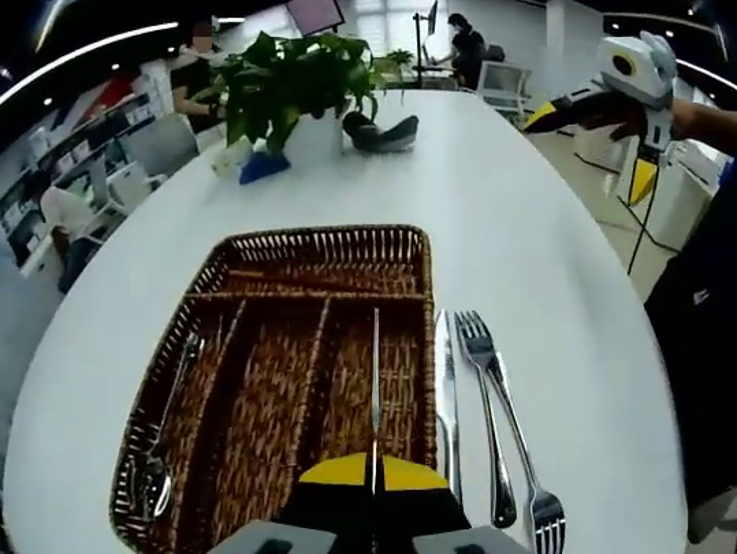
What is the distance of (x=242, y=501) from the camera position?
0.155 metres

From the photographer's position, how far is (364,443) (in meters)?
0.188

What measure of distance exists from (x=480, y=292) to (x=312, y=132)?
1.474 ft

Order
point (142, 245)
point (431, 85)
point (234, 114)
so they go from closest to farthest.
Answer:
point (234, 114), point (142, 245), point (431, 85)

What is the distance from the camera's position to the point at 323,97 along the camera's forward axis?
1.447ft

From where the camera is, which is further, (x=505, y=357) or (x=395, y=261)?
(x=395, y=261)

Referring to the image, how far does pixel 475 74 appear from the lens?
202.4 cm

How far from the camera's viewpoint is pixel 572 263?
12.11 inches

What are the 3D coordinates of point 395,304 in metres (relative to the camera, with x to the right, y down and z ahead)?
(0.023, 0.023, 0.237)

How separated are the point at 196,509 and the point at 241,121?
55.0 cm

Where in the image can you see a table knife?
(375, 371)

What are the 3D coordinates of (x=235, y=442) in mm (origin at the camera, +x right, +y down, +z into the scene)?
(-113, 133, 193)

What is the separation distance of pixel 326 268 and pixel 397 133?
37.6 centimetres

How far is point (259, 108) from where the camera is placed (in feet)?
1.383

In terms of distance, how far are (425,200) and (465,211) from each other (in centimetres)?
6.4

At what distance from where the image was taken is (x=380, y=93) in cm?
128.2

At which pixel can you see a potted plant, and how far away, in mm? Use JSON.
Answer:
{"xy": [291, 84], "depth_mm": 399}

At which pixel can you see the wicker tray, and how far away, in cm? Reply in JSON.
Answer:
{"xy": [313, 238], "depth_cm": 32.1}

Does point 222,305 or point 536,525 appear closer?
point 536,525

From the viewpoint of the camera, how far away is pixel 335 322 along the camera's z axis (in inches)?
9.73
